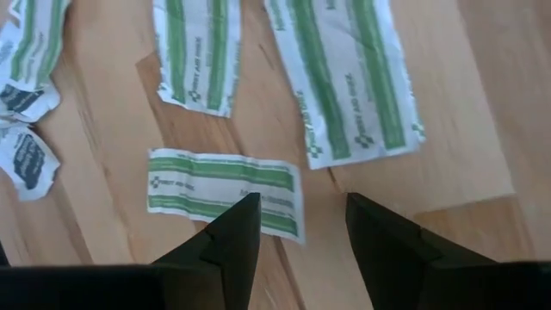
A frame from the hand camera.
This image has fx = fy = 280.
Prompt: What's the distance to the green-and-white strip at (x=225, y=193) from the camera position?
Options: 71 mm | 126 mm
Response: 126 mm

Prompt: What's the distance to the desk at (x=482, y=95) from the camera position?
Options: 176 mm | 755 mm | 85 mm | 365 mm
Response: 85 mm

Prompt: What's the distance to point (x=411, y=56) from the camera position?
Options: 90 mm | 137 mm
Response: 90 mm

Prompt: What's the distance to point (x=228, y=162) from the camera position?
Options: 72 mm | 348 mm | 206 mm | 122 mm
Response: 122 mm

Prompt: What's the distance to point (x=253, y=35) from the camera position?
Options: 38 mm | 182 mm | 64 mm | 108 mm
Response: 108 mm

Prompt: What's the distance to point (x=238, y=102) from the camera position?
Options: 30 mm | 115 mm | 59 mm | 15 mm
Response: 115 mm

